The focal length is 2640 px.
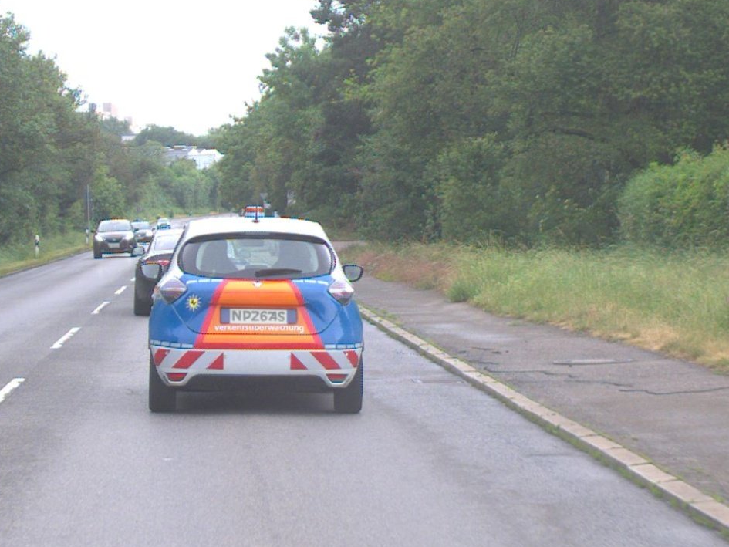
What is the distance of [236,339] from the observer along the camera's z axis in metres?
19.8

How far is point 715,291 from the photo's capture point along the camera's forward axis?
3631 cm

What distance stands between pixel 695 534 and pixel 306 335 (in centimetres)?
710

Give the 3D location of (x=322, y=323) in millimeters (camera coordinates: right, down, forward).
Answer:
(-318, 373, 19931)

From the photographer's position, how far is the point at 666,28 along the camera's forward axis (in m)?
50.1

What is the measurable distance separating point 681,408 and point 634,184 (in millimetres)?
37841

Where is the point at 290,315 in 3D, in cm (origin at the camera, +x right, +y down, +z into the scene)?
(-56, 31, 1989)

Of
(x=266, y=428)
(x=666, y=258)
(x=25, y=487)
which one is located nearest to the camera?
(x=25, y=487)

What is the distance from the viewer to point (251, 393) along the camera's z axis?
19824 millimetres

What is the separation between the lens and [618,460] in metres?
16.8

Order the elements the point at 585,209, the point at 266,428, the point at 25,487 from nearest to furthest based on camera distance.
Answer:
the point at 25,487 < the point at 266,428 < the point at 585,209

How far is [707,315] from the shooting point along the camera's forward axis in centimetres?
3085

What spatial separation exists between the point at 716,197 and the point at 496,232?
12680 millimetres

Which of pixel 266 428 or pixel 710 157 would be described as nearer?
pixel 266 428

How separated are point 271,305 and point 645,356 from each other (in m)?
7.53

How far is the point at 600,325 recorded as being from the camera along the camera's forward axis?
32828 millimetres

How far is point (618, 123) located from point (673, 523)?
126 feet

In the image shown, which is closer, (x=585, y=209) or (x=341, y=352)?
(x=341, y=352)

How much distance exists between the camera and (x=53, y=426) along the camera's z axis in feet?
62.7

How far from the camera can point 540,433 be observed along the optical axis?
1891 cm

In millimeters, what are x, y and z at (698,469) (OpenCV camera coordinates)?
(1943, 1134, 15511)

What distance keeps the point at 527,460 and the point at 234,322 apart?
363 cm

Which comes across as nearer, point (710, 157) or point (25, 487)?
point (25, 487)
